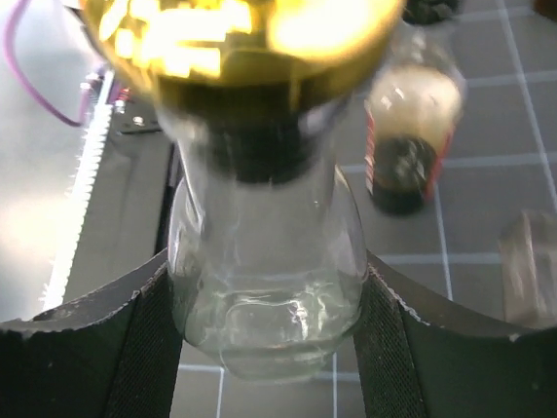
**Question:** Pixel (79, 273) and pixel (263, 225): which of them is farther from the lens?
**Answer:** pixel (79, 273)

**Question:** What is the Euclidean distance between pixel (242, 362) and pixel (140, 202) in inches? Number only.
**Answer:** 15.3

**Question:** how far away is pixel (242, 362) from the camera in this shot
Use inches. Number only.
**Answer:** 4.5

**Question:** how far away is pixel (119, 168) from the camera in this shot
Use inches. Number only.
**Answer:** 19.4

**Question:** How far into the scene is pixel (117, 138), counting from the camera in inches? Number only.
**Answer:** 20.2

